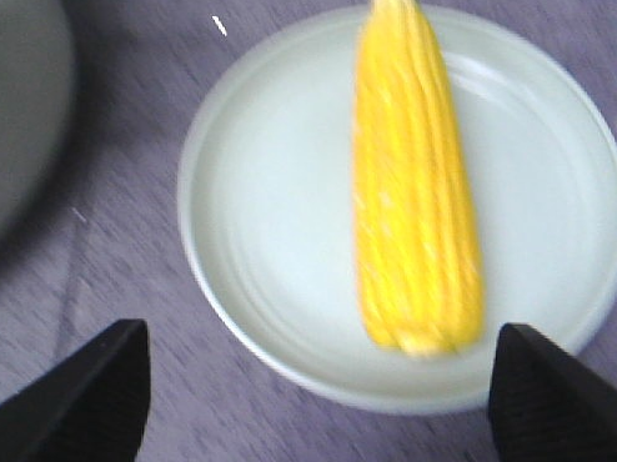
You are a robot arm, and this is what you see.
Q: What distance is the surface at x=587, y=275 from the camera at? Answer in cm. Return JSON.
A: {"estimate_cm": 25.5}
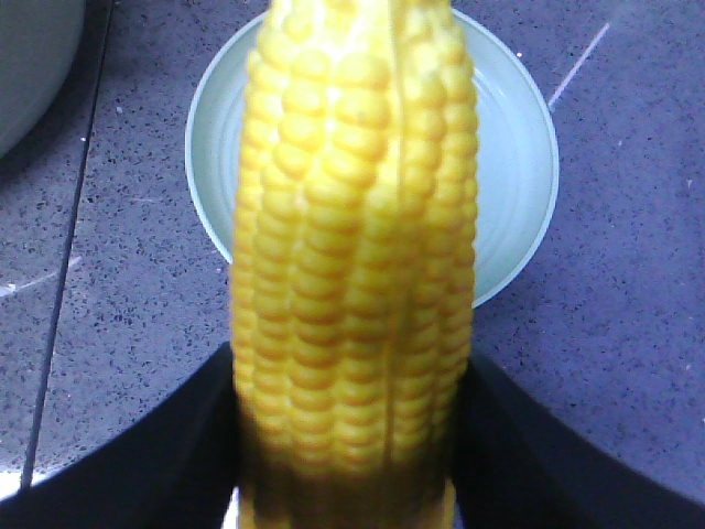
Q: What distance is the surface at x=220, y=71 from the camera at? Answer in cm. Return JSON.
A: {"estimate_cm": 29.3}
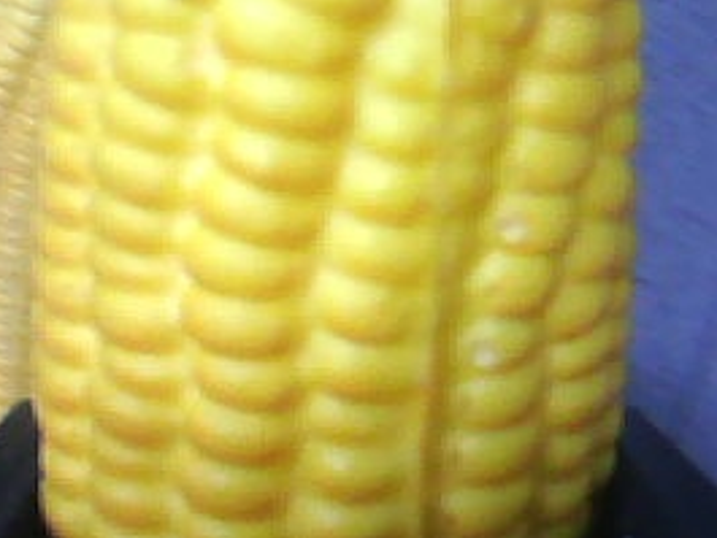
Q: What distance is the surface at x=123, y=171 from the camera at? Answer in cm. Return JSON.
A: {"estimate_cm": 8.5}
